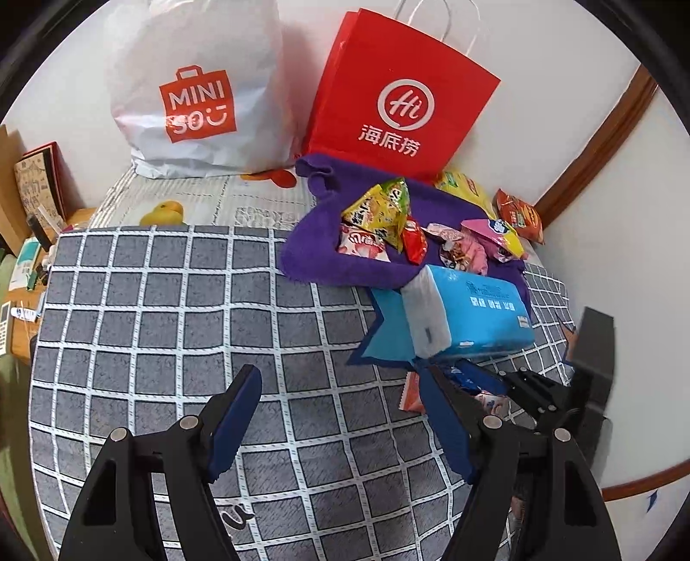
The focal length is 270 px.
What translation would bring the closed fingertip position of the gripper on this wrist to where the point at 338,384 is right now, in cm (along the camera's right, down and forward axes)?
(-0.1, 3.7, 8.6)

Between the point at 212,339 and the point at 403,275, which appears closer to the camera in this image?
the point at 212,339

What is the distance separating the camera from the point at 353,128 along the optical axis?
0.324m

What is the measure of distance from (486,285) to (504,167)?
1.490ft

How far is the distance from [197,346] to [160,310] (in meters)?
0.050

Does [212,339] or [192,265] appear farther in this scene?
[192,265]

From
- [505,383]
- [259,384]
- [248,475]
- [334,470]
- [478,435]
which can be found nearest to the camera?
[478,435]

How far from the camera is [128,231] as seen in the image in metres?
0.200

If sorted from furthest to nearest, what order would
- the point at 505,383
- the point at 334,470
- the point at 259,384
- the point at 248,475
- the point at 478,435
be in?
the point at 505,383 > the point at 334,470 > the point at 248,475 > the point at 259,384 > the point at 478,435

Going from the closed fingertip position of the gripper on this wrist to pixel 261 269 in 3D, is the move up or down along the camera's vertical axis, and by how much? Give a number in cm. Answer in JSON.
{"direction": "up", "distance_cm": 6.3}

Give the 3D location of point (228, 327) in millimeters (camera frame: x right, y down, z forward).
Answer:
(-93, 23, 207)

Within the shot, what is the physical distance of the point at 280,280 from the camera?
0.825ft

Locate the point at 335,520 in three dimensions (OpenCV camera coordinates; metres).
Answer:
(-0.003, 0.165, 0.148)

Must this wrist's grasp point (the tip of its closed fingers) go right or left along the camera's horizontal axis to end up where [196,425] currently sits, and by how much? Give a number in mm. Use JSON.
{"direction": "left", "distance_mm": 45}

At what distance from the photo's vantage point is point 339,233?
0.285 meters

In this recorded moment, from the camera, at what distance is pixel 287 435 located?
0.180 meters

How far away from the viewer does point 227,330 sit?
0.206 metres

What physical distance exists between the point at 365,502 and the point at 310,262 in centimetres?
21.6

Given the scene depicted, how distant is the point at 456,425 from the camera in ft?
0.245

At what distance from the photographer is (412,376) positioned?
0.801ft

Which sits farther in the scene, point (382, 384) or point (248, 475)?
point (382, 384)

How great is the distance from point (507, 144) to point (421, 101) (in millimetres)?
318

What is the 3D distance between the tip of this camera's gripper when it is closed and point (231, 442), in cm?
6.8

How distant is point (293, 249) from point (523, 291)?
0.340m

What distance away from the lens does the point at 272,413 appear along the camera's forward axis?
18.6 centimetres

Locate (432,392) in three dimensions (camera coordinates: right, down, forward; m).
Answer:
(0.037, 0.037, 0.097)

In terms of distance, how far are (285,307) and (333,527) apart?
7.70 inches
